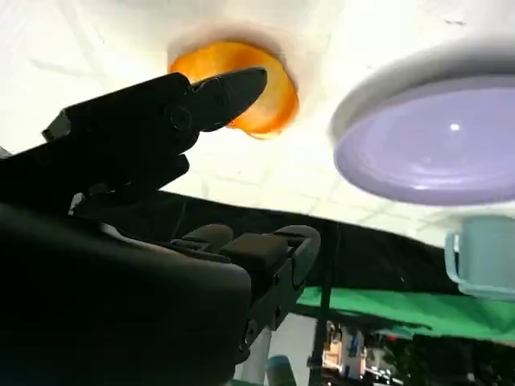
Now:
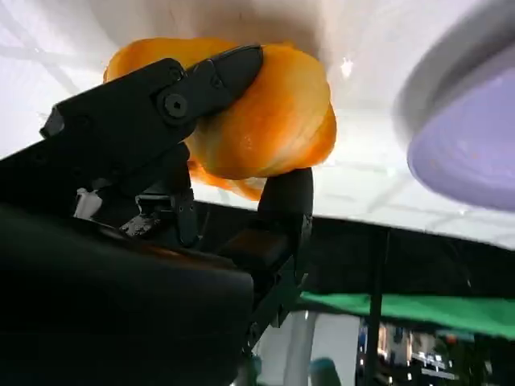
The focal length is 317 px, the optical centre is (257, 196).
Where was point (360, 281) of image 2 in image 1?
[312, 275]
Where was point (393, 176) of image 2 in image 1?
[331, 175]
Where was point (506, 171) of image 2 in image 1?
[398, 173]
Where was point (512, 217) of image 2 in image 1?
[416, 212]
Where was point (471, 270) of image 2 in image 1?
[405, 268]
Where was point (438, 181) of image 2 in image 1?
[355, 177]
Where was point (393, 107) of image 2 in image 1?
[325, 126]
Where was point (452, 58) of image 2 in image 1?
[354, 101]
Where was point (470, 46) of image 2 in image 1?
[361, 96]
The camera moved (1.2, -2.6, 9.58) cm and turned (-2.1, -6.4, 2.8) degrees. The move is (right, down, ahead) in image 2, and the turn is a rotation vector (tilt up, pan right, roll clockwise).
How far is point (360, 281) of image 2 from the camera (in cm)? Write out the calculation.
In image 1: (312, 275)
Lens distortion: small
Corrected for the turn = (312, 275) rotated by (2.1, 6.4, -2.8) degrees = (352, 261)
Shift in y = 261 - 281 = -20 px
Pixels from centre = 261 - 196 = 65 px
Depth = (focal length × move down - pixels from centre × move ahead) / shift = (317 × (-2.6) - 65 × 9.58) / (-20) = (-824.2 - 622.7) / (-20) = -1446.9 / (-20) = 72.3 cm
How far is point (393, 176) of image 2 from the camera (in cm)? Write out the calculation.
In image 1: (331, 175)
Lens distortion: small
Corrected for the turn = (331, 175) rotated by (2.1, 6.4, -2.8) degrees = (368, 158)
Shift in x = 368 - 393 = -25 px
Pixels from centre = 368 - 257 = 111 px
Depth = (focal length × move right - pixels from centre × move ahead) / shift = (317 × 1.2 - 111 × 9.58) / (-25) = (380.4 - 1063.38) / (-25) = -682.98 / (-25) = 27.3 cm
